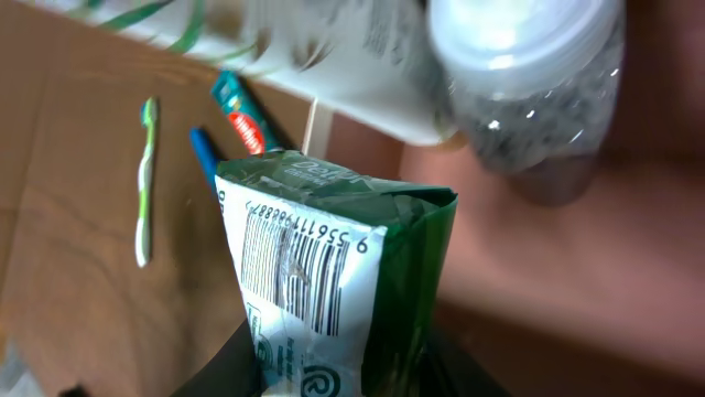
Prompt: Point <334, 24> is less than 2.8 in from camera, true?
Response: No

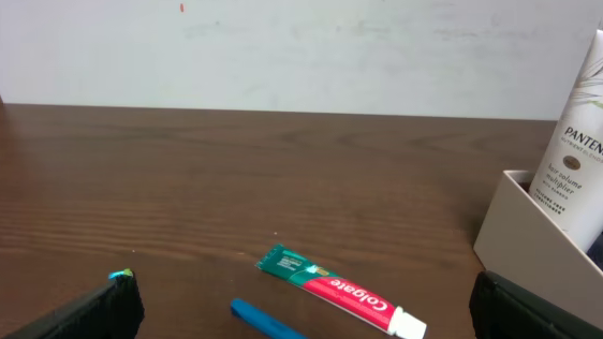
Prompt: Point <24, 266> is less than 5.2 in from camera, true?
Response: No

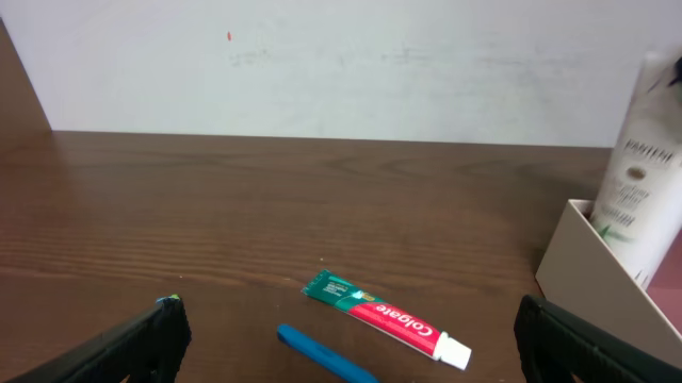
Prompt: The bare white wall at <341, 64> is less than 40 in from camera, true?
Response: Yes

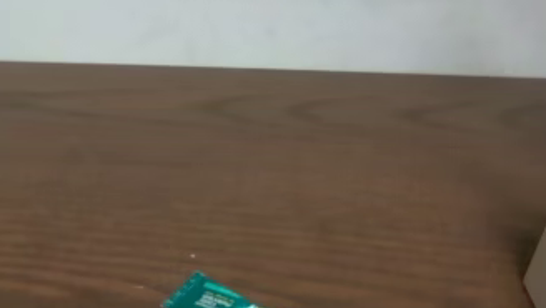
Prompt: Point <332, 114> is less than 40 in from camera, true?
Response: Yes

